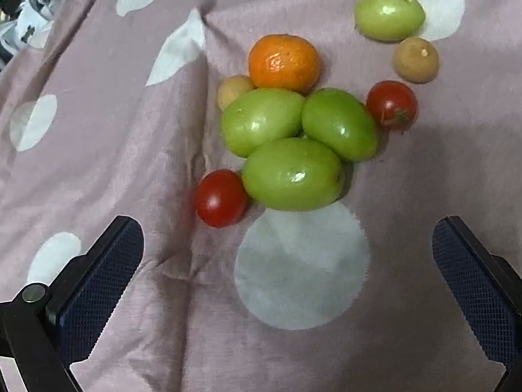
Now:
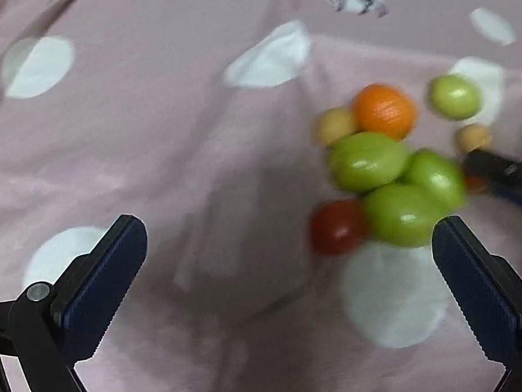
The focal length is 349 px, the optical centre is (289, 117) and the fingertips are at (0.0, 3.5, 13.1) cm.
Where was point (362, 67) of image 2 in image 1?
[271, 23]
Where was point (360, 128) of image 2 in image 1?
[253, 87]
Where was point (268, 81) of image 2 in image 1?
[165, 74]
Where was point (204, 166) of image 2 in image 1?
[123, 165]
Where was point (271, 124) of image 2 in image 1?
[166, 113]
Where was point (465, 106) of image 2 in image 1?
[398, 23]
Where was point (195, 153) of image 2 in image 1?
[119, 156]
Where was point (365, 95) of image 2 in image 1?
[254, 52]
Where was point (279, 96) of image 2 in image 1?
[172, 85]
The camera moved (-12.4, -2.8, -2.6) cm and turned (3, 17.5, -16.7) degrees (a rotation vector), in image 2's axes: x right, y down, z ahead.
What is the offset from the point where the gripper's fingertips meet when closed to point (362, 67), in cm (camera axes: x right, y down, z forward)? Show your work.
Match in image 1: (271, 23)
Lens distortion: small
Without the rotation = (271, 23) rotated by (-3, -17.5, 16.7) degrees = (189, 21)
Shift in x = 189 - 362 = -173 px
Pixels from centre = 189 - 289 = -100 px
Depth = (focal length * move right - pixels from centre * move ahead) / shift = (349 * (-12.4) - (-100) * (-2.6)) / (-173) = (-4327.6 - 260) / (-173) = -4587.6 / (-173) = 26.5 cm
Right of the camera ≈ 5.7 cm
Down from the camera ≈ -3.9 cm
Offset = (right, down, depth) - fingertips = (5.7, -3.9, 26.5) - (0.0, 3.5, 13.1) = (5.7, -7.4, 13.4) cm
Between the fingers? no
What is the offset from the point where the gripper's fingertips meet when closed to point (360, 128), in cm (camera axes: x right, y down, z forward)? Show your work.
Match in image 1: (253, 87)
Lens distortion: small
Without the rotation = (253, 87) rotated by (-3, -17.5, 16.7) degrees = (149, 78)
Shift in x = 149 - 360 = -211 px
Pixels from centre = 149 - 289 = -140 px
Depth = (focal length * move right - pixels from centre * move ahead) / shift = (349 * (-12.4) - (-140) * (-2.6)) / (-211) = (-4327.6 - 364) / (-211) = -4691.6 / (-211) = 22.2 cm
Right of the camera = (x - centre x) * depth / focal length = (360 - 289) * 22.2 / 349 = 4.5 cm
Down from the camera = (y - centre y) * depth / focal length = (128 - 117) * 22.2 / 349 = 0.7 cm
Offset = (right, down, depth) - fingertips = (4.5, 0.7, 22.2) - (0.0, 3.5, 13.1) = (4.5, -2.8, 9.1) cm
Between the fingers? no
